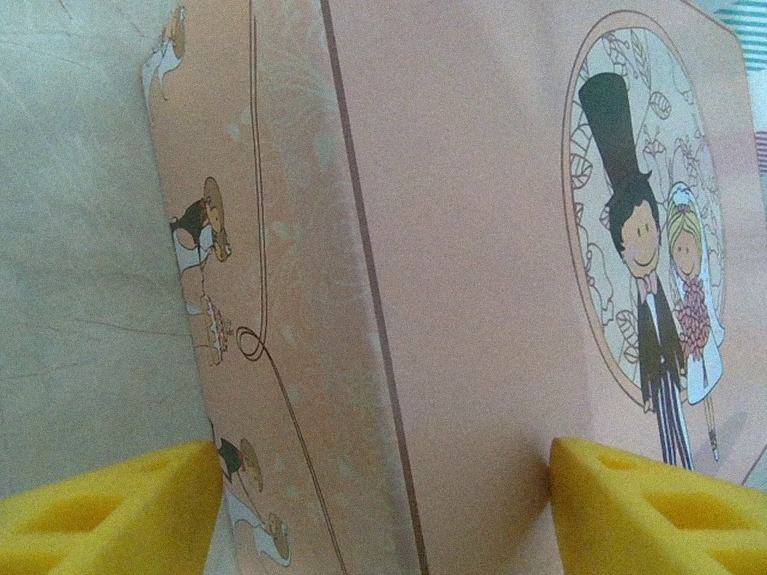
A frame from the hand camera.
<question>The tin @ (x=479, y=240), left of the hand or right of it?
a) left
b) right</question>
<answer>b)</answer>
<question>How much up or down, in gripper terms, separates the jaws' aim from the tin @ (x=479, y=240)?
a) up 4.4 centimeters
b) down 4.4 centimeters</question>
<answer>a)</answer>
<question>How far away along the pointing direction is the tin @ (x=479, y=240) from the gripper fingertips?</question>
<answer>1.1 centimeters</answer>
